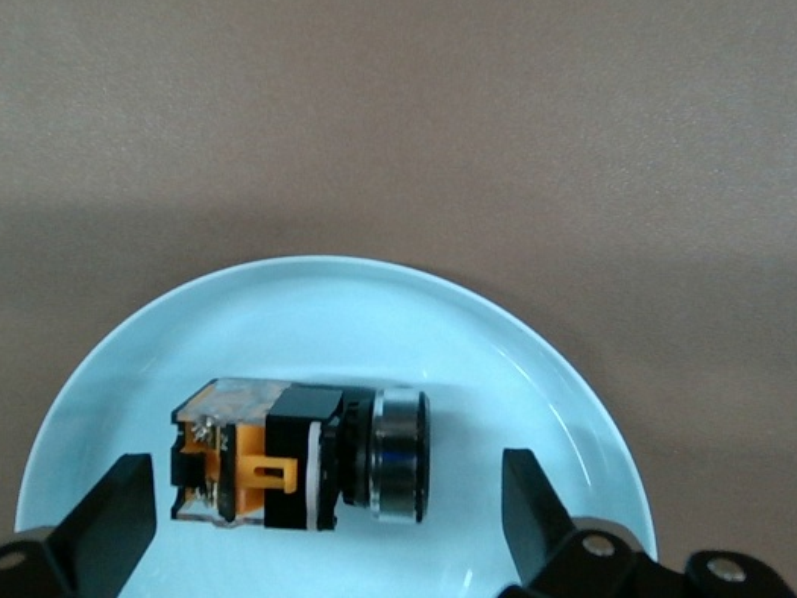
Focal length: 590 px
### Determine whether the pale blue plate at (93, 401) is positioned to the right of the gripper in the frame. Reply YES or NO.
NO

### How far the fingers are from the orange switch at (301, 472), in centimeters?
1.8 cm

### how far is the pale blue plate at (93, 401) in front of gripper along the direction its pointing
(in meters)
0.015 m

